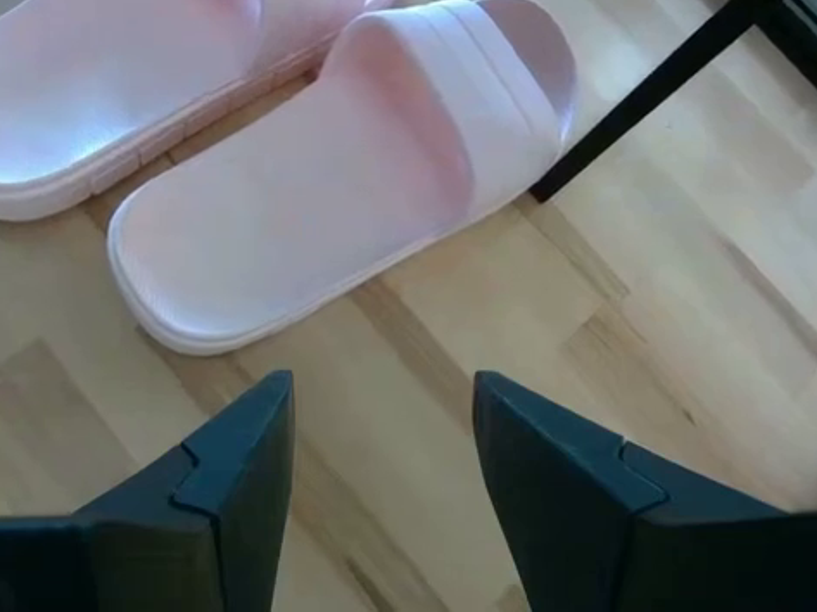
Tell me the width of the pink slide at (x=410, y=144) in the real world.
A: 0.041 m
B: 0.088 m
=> B: 0.088 m
